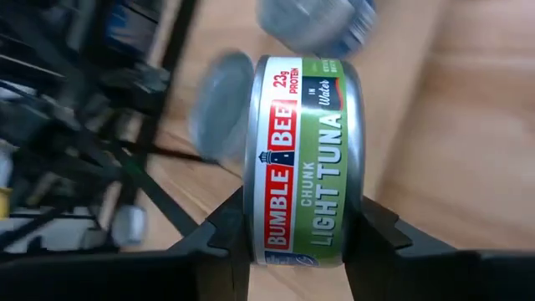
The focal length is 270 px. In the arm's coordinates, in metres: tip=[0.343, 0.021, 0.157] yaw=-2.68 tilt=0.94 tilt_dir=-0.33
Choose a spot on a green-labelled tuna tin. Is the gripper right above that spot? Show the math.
Green-labelled tuna tin: pixel (305, 159)
Where the gripper would land: (424, 209)
Offset right in the image ≈ 0.024 m (measured in the arm's xy plane; from this camera angle, the point appears left of the landing spot)
Offset up in the image ≈ 0.008 m
Image right, in the arm's axes = (cos(yaw), sin(yaw)) = (cos(-2.68), sin(-2.68)) = (-0.895, -0.445)
Image up, in the arm's axes = (-sin(yaw), cos(yaw)) = (0.445, -0.895)
Move = offset right × image right + offset up × image up = 0.024 × (-0.895, -0.445) + 0.008 × (0.445, -0.895) = (-0.018, -0.018) m
New position = tip + move = (0.343, 0.021) + (-0.018, -0.018) = (0.325, 0.003) m
Distance to move = √((-0.018)² + (-0.018)²) = 0.025 m
Lined up (within 0.02 m)? 0.025 ≥ 0.02, so no
